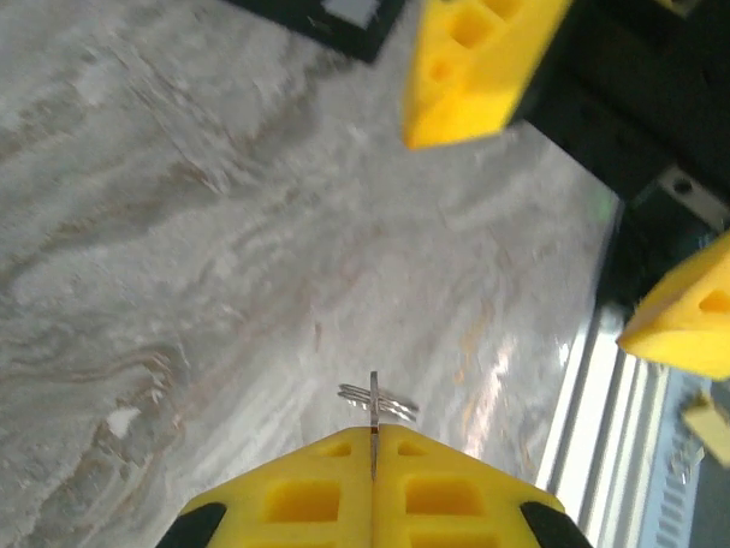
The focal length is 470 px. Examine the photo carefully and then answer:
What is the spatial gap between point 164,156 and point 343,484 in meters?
0.389

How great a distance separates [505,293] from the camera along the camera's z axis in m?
0.404

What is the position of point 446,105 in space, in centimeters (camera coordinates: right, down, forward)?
(2.1, -4.4, 12.3)

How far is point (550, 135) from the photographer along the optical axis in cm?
17.7

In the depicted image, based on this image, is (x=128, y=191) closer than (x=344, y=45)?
Yes

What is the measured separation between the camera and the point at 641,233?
431mm

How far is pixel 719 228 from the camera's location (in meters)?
0.153

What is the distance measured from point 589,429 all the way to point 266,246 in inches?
11.79

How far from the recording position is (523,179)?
0.449 meters

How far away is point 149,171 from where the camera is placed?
0.389m

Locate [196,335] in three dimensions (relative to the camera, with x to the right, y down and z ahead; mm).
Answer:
(-126, 46, 351)

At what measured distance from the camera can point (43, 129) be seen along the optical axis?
387mm

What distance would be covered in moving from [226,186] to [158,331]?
13.1 centimetres

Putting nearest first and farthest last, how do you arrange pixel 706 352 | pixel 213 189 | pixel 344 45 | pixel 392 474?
1. pixel 392 474
2. pixel 706 352
3. pixel 213 189
4. pixel 344 45

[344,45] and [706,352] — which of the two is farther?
[344,45]

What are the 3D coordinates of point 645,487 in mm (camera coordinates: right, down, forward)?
(221, 168, 366)

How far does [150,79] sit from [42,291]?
20.7 centimetres

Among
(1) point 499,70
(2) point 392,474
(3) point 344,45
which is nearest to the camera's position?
(2) point 392,474

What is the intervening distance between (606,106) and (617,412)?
0.311m

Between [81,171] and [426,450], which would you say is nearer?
[426,450]

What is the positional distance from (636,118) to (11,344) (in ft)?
1.290

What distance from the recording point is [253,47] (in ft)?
1.474

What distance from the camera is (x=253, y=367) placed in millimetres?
350
